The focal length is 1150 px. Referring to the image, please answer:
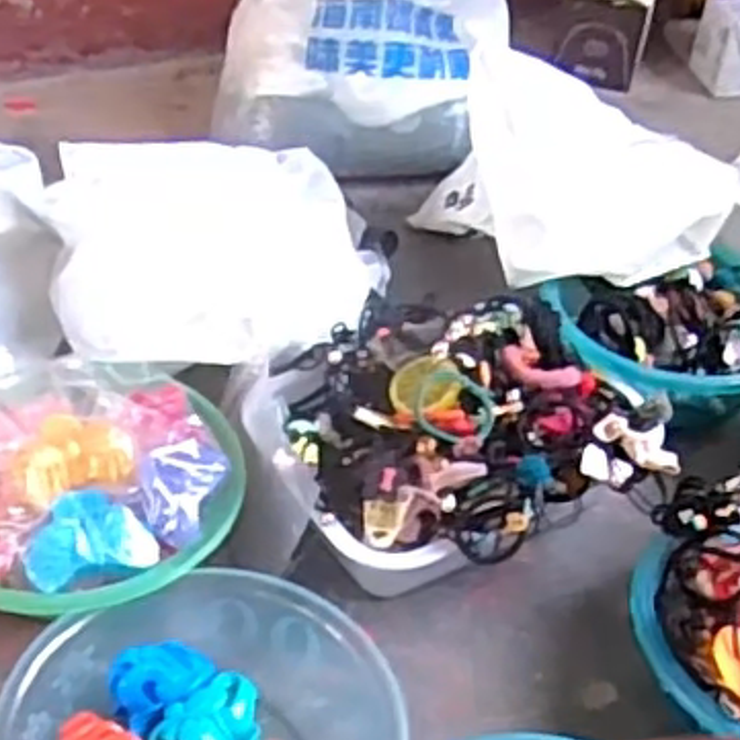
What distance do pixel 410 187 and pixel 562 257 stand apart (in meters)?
0.307

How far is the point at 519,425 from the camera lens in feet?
2.688

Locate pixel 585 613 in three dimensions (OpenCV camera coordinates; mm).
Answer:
(157, 178, 827)

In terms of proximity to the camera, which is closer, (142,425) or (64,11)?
(142,425)

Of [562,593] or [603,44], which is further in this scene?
[603,44]

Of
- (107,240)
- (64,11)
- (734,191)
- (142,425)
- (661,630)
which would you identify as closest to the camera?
(661,630)

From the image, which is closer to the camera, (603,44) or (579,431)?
(579,431)

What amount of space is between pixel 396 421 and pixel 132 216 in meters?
0.325

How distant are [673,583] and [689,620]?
0.051 m

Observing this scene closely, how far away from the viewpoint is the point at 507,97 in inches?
41.19

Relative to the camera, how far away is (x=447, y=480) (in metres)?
0.785

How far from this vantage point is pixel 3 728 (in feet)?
2.158

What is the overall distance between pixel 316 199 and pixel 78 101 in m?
0.453

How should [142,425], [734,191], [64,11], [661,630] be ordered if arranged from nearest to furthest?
1. [661,630]
2. [142,425]
3. [734,191]
4. [64,11]

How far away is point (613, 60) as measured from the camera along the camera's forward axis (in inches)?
58.83

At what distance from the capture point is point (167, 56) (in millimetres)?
1481

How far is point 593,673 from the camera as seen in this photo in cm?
80.4

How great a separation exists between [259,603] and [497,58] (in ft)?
1.833

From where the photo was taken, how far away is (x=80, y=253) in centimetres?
97.5

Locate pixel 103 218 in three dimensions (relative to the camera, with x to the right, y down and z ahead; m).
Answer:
(-0.224, -0.126, 0.988)

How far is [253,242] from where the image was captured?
103.4 cm

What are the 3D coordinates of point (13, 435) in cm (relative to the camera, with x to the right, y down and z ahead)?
(-24.9, 4.6, 80.7)

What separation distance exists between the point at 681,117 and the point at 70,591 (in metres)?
1.063
